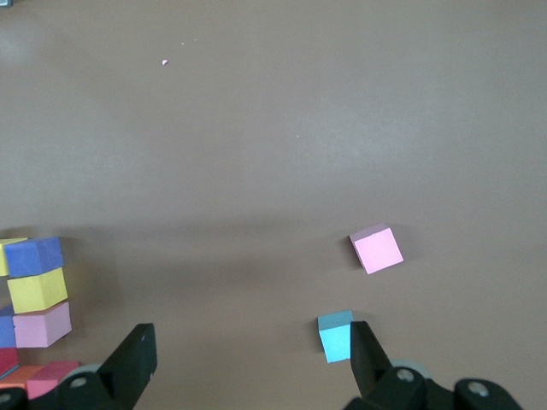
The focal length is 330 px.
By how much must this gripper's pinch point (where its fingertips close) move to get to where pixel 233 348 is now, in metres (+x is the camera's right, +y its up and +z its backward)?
(-0.069, -0.213, -0.467)

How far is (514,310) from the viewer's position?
58.0 cm

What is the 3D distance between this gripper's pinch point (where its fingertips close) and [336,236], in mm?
447

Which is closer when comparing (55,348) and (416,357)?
(416,357)

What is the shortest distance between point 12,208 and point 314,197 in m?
0.58

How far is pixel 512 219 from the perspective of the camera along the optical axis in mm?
566

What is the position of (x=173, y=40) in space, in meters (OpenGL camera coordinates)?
(-0.182, 0.295, -0.584)

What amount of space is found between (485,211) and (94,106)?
2.381ft

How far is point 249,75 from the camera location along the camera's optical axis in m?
0.58

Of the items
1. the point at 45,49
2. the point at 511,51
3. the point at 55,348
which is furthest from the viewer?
the point at 55,348

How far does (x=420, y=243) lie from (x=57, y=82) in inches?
28.59

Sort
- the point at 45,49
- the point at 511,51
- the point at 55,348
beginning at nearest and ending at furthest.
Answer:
1. the point at 511,51
2. the point at 45,49
3. the point at 55,348

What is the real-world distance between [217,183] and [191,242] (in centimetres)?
12.2

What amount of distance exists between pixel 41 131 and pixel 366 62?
2.002ft

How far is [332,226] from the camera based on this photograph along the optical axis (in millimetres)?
593

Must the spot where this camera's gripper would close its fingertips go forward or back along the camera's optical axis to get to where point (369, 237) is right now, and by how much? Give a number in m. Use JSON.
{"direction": "forward", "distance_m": 0.370}

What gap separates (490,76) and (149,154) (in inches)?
23.82

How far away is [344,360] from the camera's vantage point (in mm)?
616

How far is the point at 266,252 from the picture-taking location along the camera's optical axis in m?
0.61

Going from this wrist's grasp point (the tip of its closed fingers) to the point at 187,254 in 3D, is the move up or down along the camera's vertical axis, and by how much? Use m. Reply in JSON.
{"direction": "down", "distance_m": 0.030}

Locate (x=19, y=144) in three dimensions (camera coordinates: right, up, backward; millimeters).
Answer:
(-490, 118, -626)

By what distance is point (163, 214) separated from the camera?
0.62 m

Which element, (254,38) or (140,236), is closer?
(254,38)

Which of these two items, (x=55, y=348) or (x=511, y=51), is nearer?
(x=511, y=51)

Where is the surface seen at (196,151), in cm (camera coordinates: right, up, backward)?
(-14.4, 9.9, -60.0)

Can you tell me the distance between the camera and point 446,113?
1.834 ft

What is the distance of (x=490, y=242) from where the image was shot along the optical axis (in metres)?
0.57
